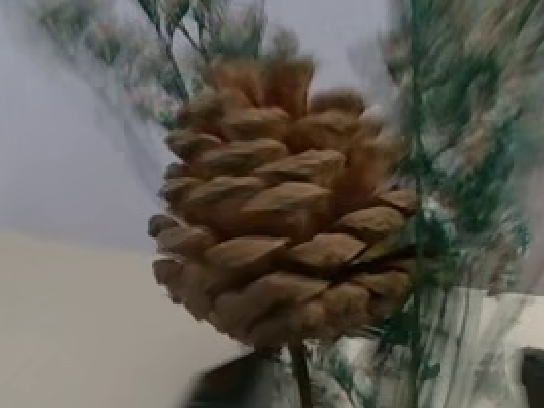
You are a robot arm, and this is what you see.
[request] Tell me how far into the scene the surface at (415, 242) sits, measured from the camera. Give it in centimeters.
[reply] Roughly 11.4 cm.
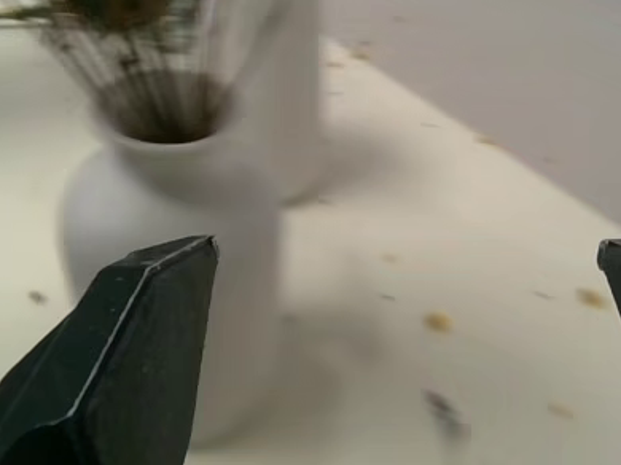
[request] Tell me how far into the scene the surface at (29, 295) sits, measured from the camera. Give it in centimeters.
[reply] Roughly 31.6 cm.
